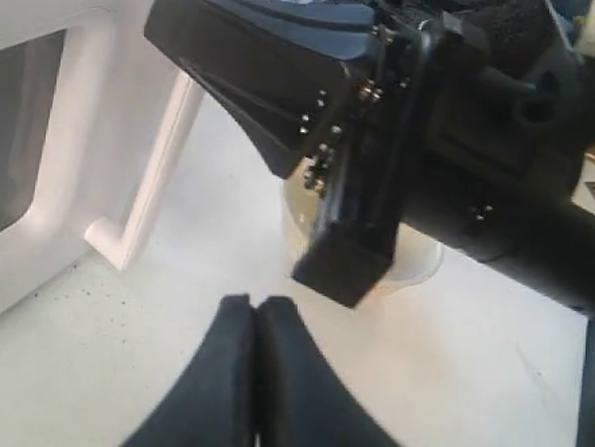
From the viewpoint of this photo, the bowl located at (420,256) is 493 millimeters away.
The depth of pixel (427,391) is 461 millimeters.
Relative to the camera, pixel (409,288) sits at a depth of 524 millimeters.
Seen from the camera, pixel (362,330) lies at a depth of 477 millimeters.
From where the picture was taken, pixel (487,411) is about 468 millimeters away.
Of pixel (226,268) and pixel (42,282), the more remote from the camera is pixel (226,268).
The distance from pixel (427,391) to the bowl located at (420,256) is 93 millimeters.
Relative to the camera, pixel (140,125) sits at a depth of 346 millimeters.
